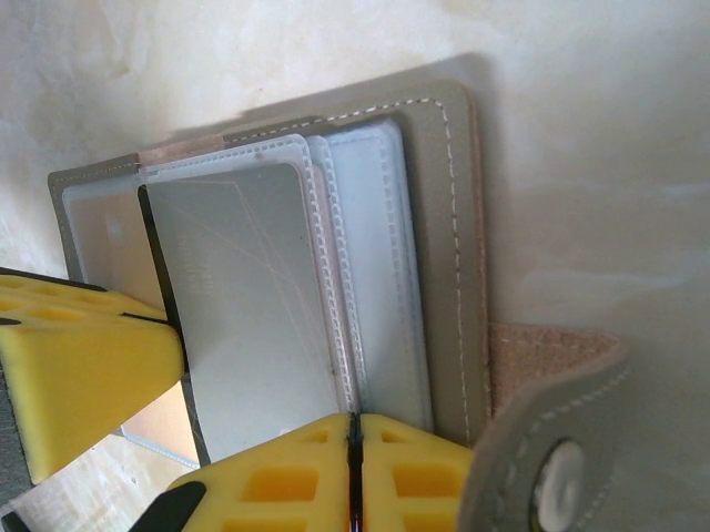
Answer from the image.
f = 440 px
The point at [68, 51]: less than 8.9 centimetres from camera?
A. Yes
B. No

B

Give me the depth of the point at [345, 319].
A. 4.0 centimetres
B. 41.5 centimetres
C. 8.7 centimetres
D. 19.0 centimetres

C

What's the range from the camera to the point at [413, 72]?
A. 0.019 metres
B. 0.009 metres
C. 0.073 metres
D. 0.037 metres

C

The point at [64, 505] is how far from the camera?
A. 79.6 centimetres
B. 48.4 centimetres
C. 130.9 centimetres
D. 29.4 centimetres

D

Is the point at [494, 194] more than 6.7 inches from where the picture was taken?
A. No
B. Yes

A

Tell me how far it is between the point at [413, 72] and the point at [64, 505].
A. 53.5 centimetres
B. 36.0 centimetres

B

